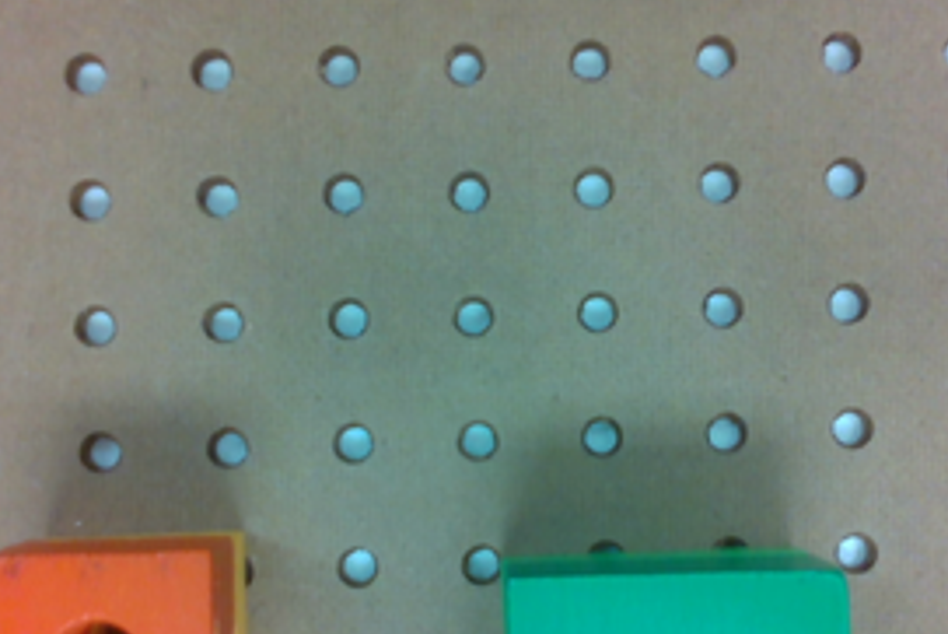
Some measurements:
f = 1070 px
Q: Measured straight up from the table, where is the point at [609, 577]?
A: It's 3 centimetres up.
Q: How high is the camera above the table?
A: The camera is at 22 centimetres.
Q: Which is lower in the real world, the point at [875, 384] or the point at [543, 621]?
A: The point at [875, 384] is lower.
